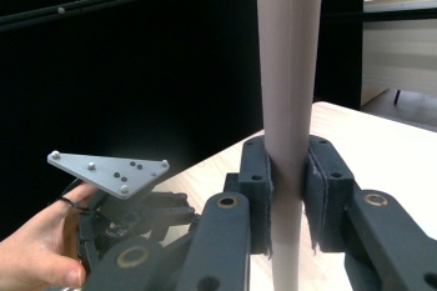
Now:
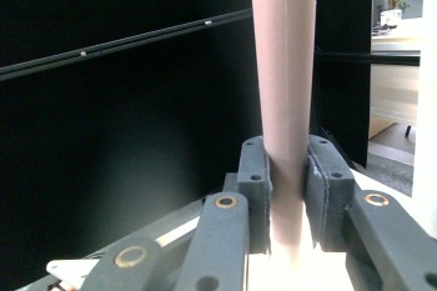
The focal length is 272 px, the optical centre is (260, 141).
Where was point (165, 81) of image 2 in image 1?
[151, 45]
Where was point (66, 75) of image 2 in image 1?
[43, 35]
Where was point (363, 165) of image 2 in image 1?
hidden
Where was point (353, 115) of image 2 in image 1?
[346, 79]
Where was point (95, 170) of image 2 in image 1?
[82, 140]
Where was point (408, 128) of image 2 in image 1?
[398, 92]
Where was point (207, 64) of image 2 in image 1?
[195, 27]
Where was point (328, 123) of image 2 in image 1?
[320, 89]
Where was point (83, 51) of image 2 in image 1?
[61, 8]
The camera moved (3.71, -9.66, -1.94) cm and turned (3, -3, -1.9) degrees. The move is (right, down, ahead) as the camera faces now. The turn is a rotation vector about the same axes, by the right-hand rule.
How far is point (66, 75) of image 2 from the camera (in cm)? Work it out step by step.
In image 1: (43, 35)
Lens distortion: small
With the camera's turn undone = (43, 35) rotated by (-3, 3, 1.9) degrees = (72, 48)
Shift in y = 48 - 75 = -27 px
Pixels from centre = 48 - 141 = -93 px
Depth = (focal length * move down - pixels from centre * move ahead) / shift = (272 * (-9.66) - (-93) * (-1.94)) / (-27) = (-2627.52 - 180.42) / (-27) = -2807.94 / (-27) = 104.0 cm
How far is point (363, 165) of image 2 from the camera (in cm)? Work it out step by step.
In image 1: hidden, so can't triangulate
Depth by eye ≈ 144.9 cm
